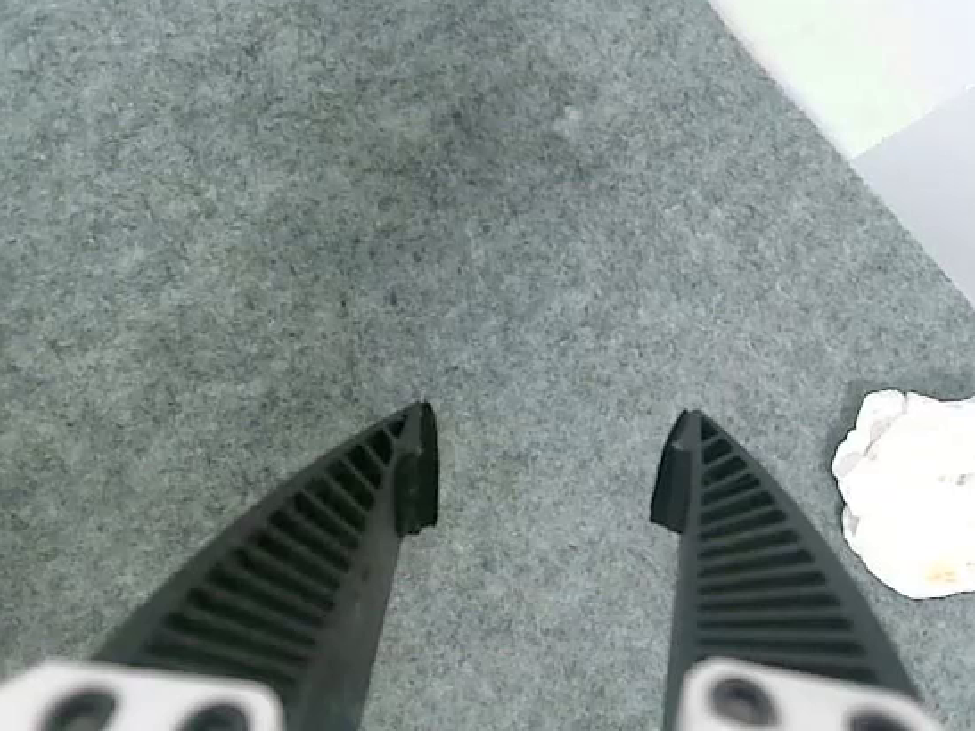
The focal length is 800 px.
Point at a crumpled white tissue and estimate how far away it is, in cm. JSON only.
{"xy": [943, 482], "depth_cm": 26.4}
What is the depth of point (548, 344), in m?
0.260
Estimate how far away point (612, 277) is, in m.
0.269
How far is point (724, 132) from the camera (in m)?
0.288
